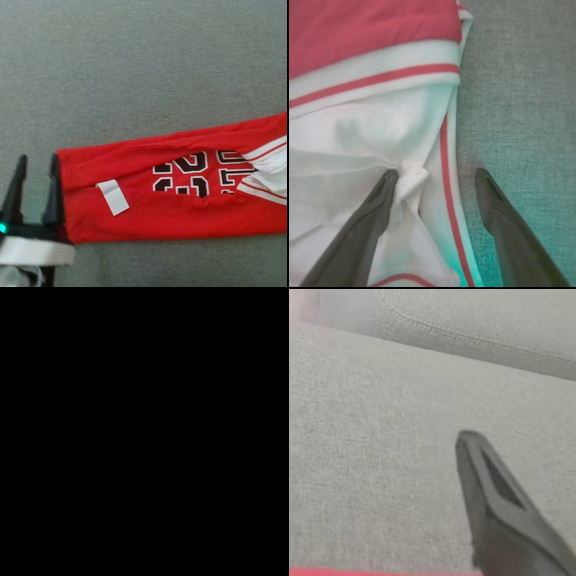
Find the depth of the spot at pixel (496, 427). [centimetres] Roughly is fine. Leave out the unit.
33
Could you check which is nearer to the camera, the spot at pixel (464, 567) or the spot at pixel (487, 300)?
spot at pixel (464, 567)
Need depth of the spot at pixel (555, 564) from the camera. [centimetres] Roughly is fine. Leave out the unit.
8
